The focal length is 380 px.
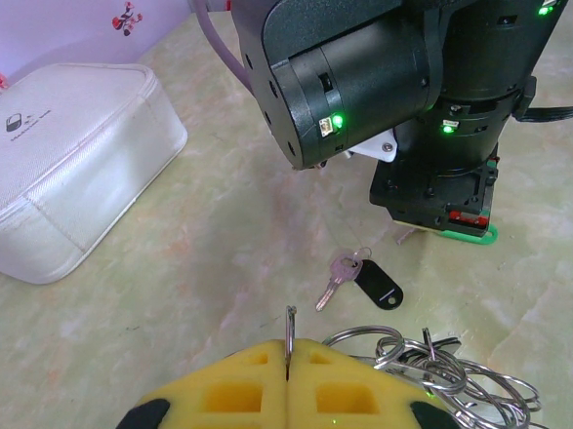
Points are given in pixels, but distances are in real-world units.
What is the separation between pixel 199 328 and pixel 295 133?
0.222m

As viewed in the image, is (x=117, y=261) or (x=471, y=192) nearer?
(x=471, y=192)

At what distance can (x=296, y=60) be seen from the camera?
125 mm

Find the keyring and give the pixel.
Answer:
(290, 324)

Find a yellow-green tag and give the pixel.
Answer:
(473, 238)

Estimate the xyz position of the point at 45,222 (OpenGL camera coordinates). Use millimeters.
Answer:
(-218, -8, -342)

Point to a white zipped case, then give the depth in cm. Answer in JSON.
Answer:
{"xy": [59, 168], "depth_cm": 34.8}

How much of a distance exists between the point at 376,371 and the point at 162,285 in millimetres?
300

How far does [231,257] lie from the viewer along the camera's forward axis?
34.4 cm

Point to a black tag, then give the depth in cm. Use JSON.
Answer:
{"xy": [361, 277], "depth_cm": 29.8}

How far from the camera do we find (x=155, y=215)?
407 mm

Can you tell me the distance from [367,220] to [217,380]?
0.280m

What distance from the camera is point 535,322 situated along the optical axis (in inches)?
9.82

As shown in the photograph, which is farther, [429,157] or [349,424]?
[429,157]

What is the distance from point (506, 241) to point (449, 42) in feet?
0.645

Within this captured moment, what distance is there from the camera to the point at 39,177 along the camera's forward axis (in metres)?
0.339

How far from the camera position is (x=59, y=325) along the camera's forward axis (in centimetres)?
34.0

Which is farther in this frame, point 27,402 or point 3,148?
point 3,148

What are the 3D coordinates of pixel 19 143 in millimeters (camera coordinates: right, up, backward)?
(-269, 71, -379)

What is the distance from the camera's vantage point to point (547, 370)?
230 mm

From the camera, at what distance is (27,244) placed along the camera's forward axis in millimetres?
339
